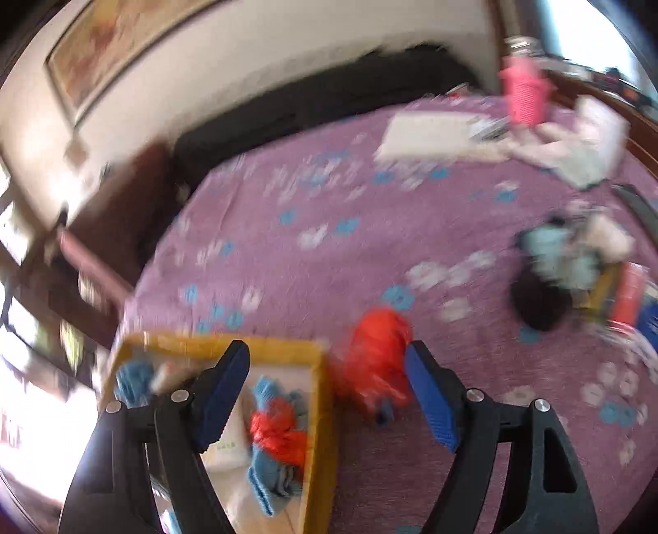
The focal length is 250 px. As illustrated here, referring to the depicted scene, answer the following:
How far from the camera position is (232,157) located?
1.244 meters

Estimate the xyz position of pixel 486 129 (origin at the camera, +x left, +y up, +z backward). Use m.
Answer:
(-0.245, 0.227, -0.286)

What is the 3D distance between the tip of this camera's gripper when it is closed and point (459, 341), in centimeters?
9.2

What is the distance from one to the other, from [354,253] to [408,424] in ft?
0.494

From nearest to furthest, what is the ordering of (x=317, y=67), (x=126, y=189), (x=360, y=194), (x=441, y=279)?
1. (x=441, y=279)
2. (x=360, y=194)
3. (x=126, y=189)
4. (x=317, y=67)

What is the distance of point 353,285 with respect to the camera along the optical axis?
207mm

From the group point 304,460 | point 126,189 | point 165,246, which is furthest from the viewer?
point 126,189

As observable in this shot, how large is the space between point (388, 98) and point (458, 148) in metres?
1.062

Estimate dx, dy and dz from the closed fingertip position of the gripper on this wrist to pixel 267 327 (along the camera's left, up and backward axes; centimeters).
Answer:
(5.1, -0.9, -7.6)

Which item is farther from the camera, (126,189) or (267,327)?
(126,189)

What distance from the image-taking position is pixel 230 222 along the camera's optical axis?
0.348 m

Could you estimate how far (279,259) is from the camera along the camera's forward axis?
0.254 meters

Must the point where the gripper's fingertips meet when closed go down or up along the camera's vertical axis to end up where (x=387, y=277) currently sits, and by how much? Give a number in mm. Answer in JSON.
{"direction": "up", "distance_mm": 34}

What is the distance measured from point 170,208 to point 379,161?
4.416ft

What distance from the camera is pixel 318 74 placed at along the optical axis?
3.429 feet

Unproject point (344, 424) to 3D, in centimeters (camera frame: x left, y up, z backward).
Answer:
(-1.0, -9.4, -14.1)

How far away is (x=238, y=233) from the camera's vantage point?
0.321m

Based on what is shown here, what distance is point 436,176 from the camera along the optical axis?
0.889ft

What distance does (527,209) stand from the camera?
0.198 m

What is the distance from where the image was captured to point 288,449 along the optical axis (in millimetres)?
113

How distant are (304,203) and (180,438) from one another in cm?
30.1

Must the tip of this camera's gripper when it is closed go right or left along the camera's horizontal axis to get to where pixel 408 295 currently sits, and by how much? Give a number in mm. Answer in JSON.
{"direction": "right", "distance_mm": 61}

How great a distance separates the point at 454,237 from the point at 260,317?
0.186 m

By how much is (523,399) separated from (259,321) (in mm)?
214

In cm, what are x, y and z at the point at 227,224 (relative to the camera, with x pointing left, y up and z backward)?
(14.9, 7.6, -34.8)

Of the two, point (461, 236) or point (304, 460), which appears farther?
point (461, 236)

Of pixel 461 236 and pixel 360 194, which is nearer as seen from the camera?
pixel 461 236
